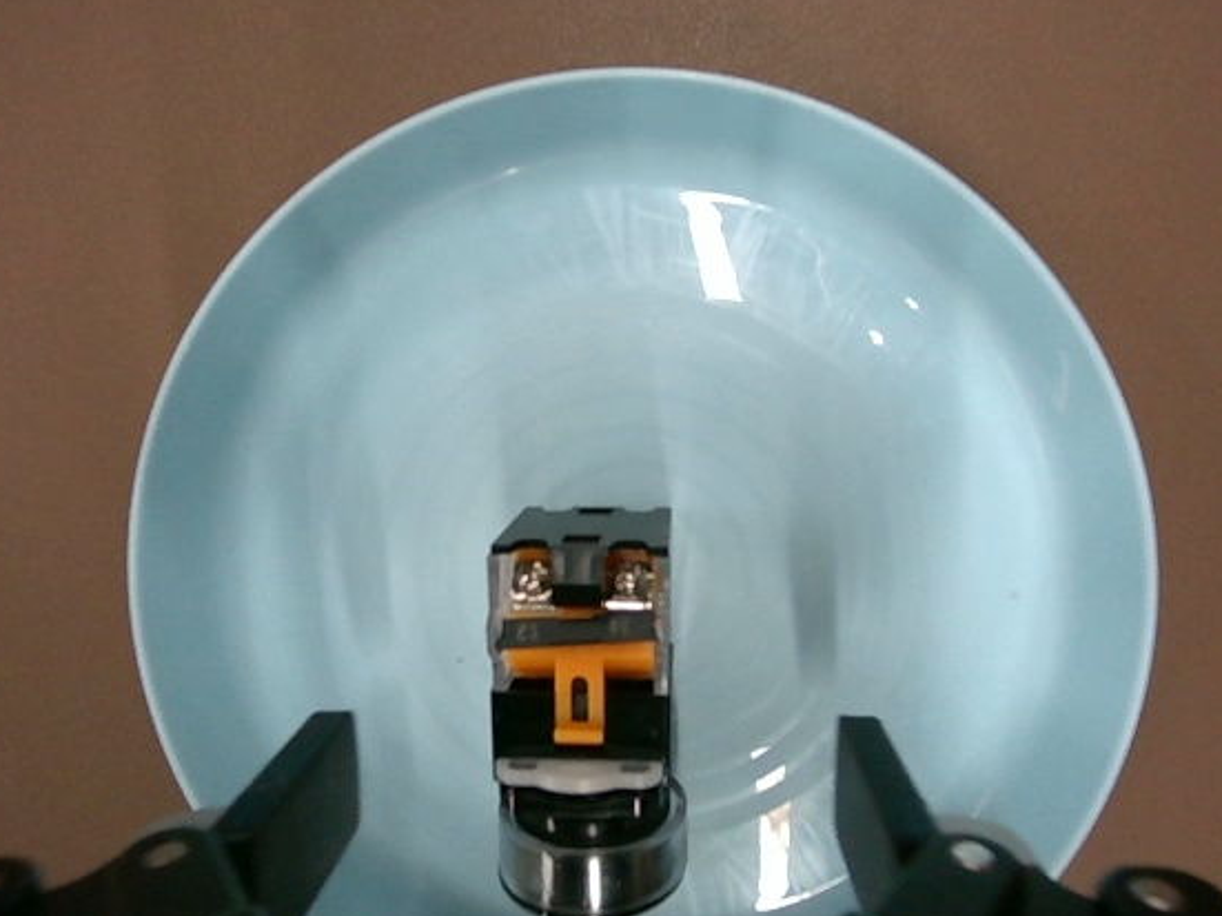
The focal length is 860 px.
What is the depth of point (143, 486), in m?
0.155
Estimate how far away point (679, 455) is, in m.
0.168
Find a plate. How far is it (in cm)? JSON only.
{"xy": [639, 289], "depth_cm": 16.5}
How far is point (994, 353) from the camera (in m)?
0.157
